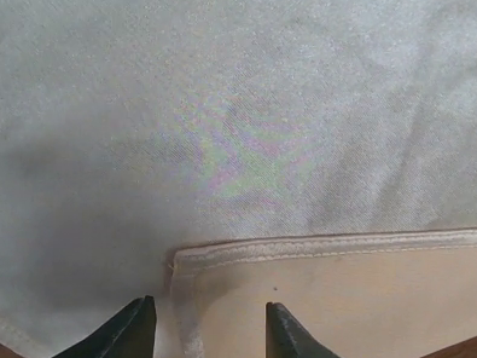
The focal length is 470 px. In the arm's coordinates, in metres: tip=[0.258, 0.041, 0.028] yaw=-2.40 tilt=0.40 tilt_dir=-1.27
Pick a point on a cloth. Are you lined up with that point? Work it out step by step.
Cloth: at (75, 113)
Where the gripper would land: (202, 281)
Offset right in the image ≈ -0.034 m
Offset up in the image ≈ 0.059 m
Image right, in the arm's axes = (cos(yaw), sin(yaw)) = (cos(-2.40), sin(-2.40)) = (-0.737, -0.675)
Image up, in the arm's axes = (-sin(yaw), cos(yaw)) = (0.675, -0.737)
Move = offset right · image right + offset up · image up = -0.034 · (-0.737, -0.675) + 0.059 · (0.675, -0.737) = (0.065, -0.021) m
Target = tip + move = (0.258, 0.041) + (0.065, -0.021) = (0.323, 0.020) m
Distance to move = √(0.065² + (-0.021)²) = 0.068 m
Lined up (within 0.02 m)? 0.068 ≥ 0.02, so no
